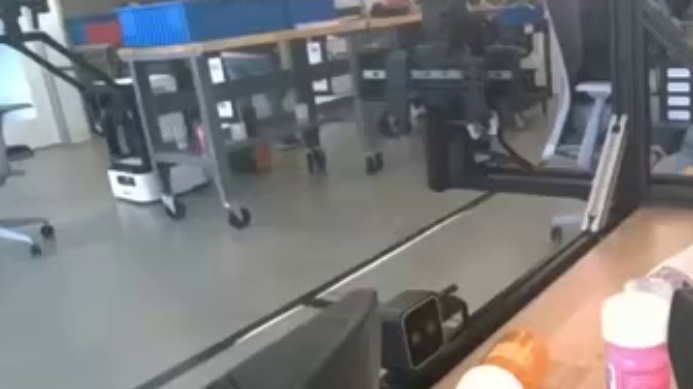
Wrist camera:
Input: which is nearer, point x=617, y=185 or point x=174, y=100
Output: point x=617, y=185
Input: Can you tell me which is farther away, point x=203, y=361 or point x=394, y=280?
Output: point x=394, y=280
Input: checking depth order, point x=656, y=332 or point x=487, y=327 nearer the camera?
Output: point x=656, y=332
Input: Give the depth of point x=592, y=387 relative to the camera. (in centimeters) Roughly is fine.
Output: around 41 centimeters
